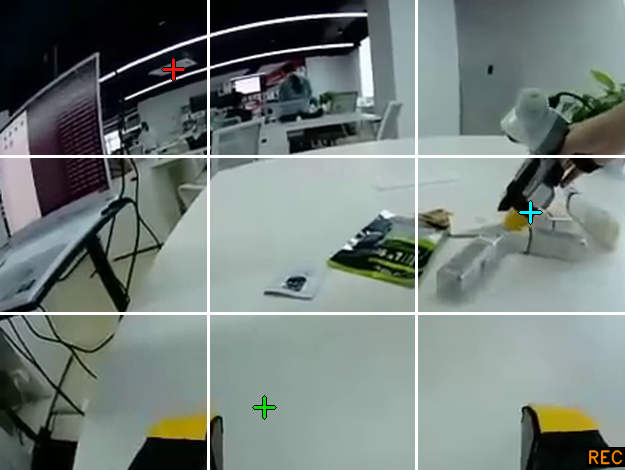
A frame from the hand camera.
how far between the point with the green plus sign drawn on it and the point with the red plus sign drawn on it 6.79 meters
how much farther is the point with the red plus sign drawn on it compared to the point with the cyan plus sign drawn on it 4.83 meters
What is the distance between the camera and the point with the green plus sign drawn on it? 0.21 meters
